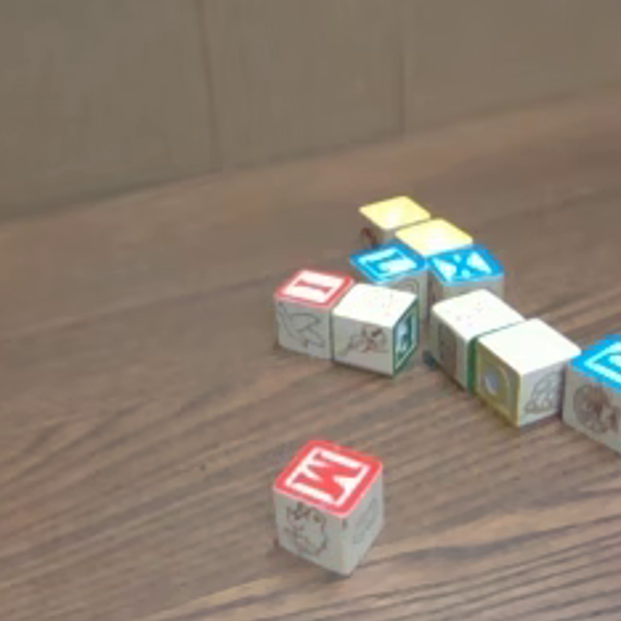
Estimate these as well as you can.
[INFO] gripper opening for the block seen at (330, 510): 4 cm
